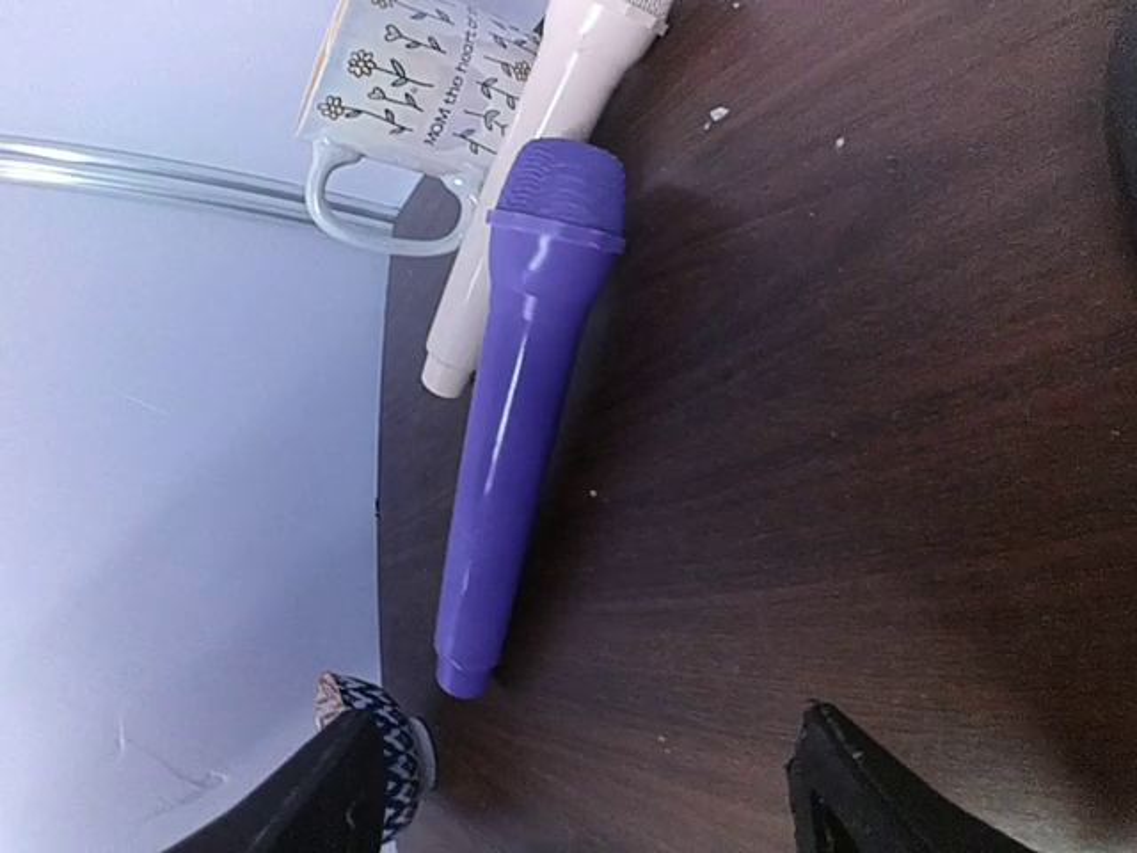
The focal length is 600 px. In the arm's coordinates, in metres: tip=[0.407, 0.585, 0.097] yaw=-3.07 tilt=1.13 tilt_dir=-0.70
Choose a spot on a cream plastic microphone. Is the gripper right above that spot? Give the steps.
Cream plastic microphone: pixel (594, 39)
Spot straight below the gripper: (831, 684)
Offset right in the image: about -0.037 m
Offset up in the image: about 0.221 m
Image right, in the arm's axes = (cos(yaw), sin(yaw)) = (cos(-3.07), sin(-3.07)) = (-0.997, -0.072)
Image up, in the arm's axes = (-sin(yaw), cos(yaw)) = (0.072, -0.997)
Move = offset right * image right + offset up * image up = -0.037 * (-0.997, -0.072) + 0.221 * (0.072, -0.997) = (0.053, -0.218) m
Target = tip + move = (0.407, 0.585) + (0.053, -0.218) = (0.460, 0.367) m
Length of the move = sqrt(0.053^2 + (-0.218)^2) = 0.224 m
Lined up (within 0.02 m)? 0.224 >= 0.02, so no
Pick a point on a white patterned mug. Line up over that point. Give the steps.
White patterned mug: pixel (416, 84)
Spot straight below the gripper: (831, 684)
Offset right in the image: about -0.093 m
Offset up in the image: about 0.222 m
Image right, in the arm's axes = (cos(yaw), sin(yaw)) = (cos(-3.07), sin(-3.07)) = (-0.997, -0.072)
Image up, in the arm's axes = (-sin(yaw), cos(yaw)) = (0.072, -0.997)
Move = offset right * image right + offset up * image up = -0.093 * (-0.997, -0.072) + 0.222 * (0.072, -0.997) = (0.109, -0.215) m
Target = tip + move = (0.407, 0.585) + (0.109, -0.215) = (0.516, 0.370) m
Length of the move = sqrt(0.109^2 + (-0.215)^2) = 0.241 m
Lined up already (within 0.02 m)? 0.241 >= 0.02, so no
